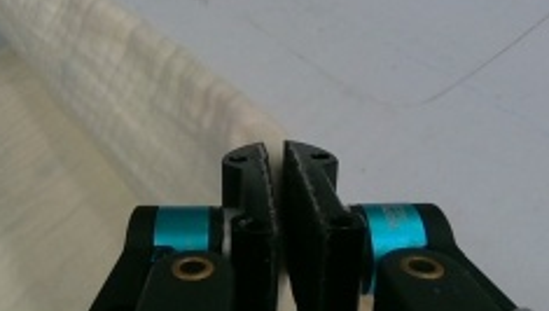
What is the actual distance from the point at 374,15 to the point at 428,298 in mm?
250

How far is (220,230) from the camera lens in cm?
8.4

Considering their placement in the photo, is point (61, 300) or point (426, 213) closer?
point (426, 213)

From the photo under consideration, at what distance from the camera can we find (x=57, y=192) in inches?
9.41

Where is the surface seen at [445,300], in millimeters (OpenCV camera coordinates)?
(21, 18, 64)

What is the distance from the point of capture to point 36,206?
235mm

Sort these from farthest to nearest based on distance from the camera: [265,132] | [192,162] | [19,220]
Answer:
1. [19,220]
2. [192,162]
3. [265,132]

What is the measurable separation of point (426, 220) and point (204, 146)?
0.100 meters

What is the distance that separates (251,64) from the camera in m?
0.281

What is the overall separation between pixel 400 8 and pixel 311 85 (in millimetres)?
75

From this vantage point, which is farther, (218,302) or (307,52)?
(307,52)

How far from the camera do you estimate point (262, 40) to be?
0.293 m

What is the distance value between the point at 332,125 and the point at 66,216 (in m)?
0.133

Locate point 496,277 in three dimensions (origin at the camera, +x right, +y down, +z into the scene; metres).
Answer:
(0.078, 0.043, 0.189)

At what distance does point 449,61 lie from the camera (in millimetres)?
262

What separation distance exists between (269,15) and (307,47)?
40 mm

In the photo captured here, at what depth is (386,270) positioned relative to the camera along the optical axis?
0.071 m

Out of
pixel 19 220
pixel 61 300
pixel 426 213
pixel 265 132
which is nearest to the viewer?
pixel 426 213

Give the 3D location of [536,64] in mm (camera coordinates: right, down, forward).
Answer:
(122, -43, 253)

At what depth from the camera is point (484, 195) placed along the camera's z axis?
0.211 meters

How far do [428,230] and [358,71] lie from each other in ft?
0.631

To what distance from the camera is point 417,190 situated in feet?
0.709

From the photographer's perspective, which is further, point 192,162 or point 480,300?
point 192,162
